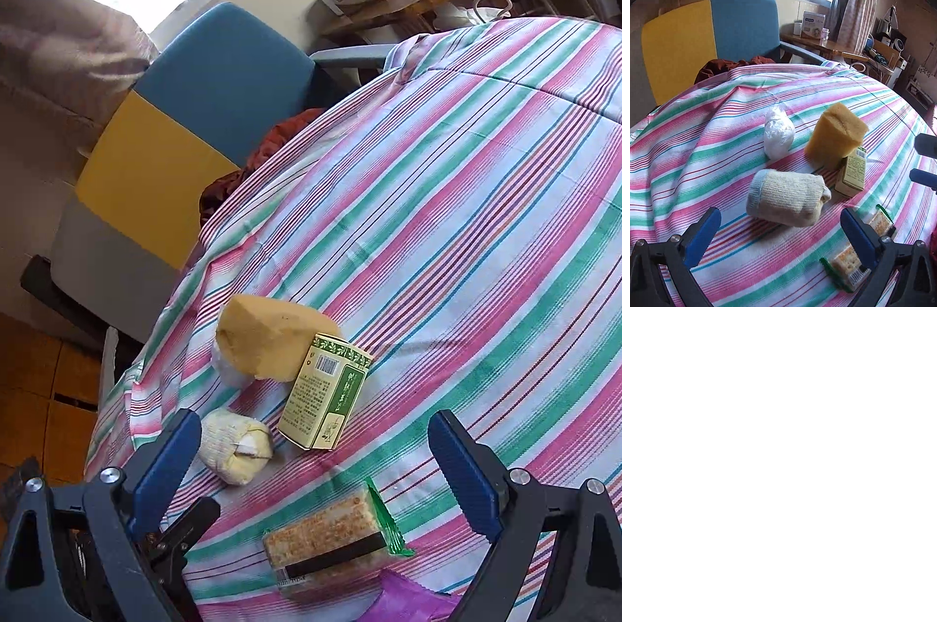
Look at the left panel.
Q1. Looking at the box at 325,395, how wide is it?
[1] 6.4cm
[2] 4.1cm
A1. 2

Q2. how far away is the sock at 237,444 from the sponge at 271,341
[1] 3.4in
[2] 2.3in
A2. 1

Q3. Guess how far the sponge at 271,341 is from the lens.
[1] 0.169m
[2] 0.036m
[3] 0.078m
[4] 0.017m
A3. 1

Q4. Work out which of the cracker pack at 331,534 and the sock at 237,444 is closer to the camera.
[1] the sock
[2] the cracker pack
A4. 2

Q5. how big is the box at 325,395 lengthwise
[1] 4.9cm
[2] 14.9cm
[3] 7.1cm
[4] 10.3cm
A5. 3

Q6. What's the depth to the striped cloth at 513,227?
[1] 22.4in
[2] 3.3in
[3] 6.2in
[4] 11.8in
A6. 3

